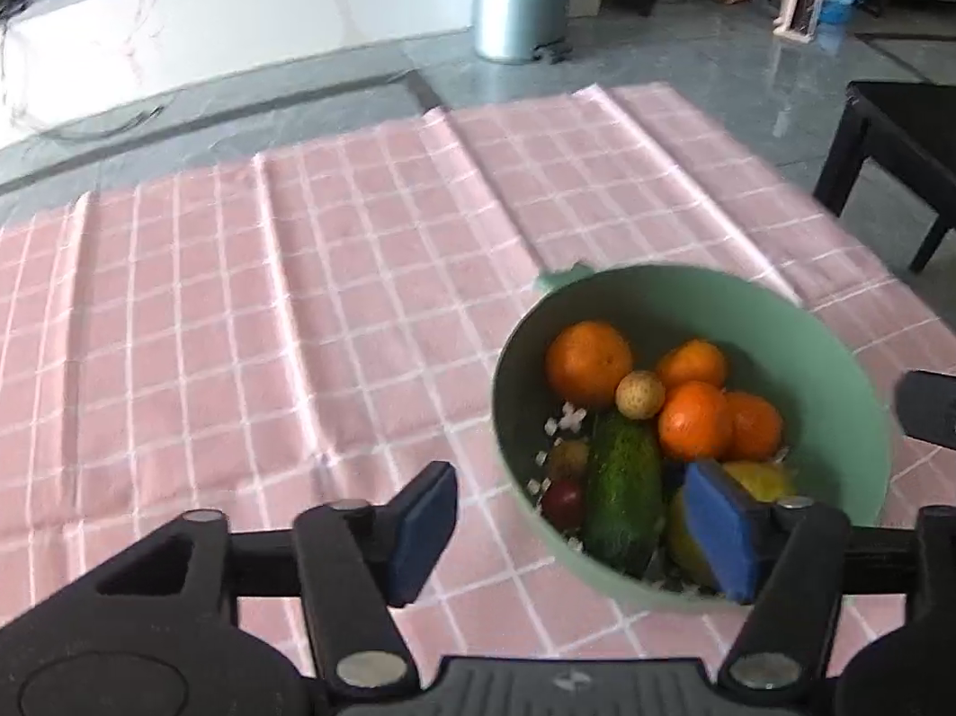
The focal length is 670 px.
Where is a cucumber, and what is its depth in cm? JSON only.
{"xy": [624, 463], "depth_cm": 30.7}
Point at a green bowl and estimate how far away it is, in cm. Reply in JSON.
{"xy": [784, 358], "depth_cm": 38.0}
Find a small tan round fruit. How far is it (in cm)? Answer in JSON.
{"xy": [639, 394], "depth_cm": 33.1}
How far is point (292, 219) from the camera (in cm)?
50.0
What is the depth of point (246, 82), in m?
1.475
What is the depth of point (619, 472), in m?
0.301
